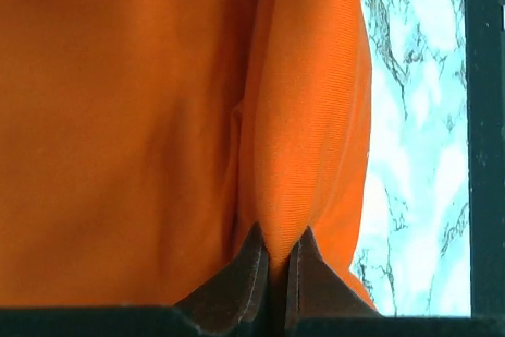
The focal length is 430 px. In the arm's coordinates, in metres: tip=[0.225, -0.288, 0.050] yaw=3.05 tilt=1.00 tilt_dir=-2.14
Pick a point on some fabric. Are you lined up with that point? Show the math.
Fabric: pixel (161, 72)
Going straight down, the gripper lands at: (249, 227)
Offset right in the picture ≈ -0.035 m
Offset up in the picture ≈ 0.056 m
Picture right, in the arm's axes = (cos(yaw), sin(yaw)) = (cos(3.05), sin(3.05)) = (-0.996, 0.091)
Picture up, in the arm's axes = (-sin(yaw), cos(yaw)) = (-0.091, -0.996)
Move = offset right · picture right + offset up · picture up = -0.035 · (-0.996, 0.091) + 0.056 · (-0.091, -0.996) = (0.030, -0.059) m
Goal = tip + move = (0.225, -0.288) + (0.030, -0.059) = (0.255, -0.347) m
Distance to move = √(0.030² + (-0.059)²) = 0.066 m
Lined up (within 0.02 m)? 0.066 ≥ 0.02, so no
